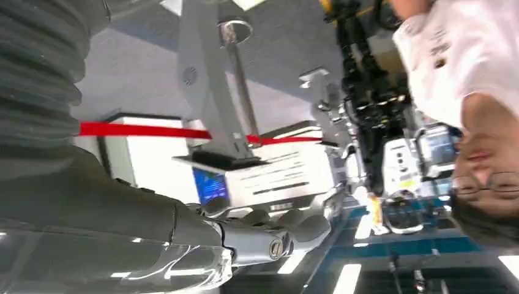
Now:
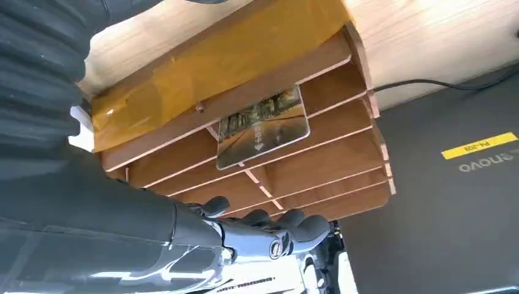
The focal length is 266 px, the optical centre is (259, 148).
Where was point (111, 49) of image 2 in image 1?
out of view
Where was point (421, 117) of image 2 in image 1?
out of view
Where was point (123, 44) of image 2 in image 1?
out of view
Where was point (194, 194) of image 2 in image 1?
out of view
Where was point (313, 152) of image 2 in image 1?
out of view
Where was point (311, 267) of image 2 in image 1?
[353, 156]
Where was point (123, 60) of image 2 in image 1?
out of view
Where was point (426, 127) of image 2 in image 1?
out of view
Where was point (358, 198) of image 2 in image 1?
out of view
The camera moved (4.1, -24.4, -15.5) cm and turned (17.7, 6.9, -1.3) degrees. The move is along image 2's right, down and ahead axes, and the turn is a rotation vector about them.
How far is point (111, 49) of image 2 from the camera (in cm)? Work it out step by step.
Match in image 1: out of view, so can't triangulate
Estimated depth ≈ 18.7 cm
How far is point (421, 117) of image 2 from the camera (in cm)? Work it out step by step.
Match in image 1: out of view, so can't triangulate
Estimated depth ≈ 35.5 cm
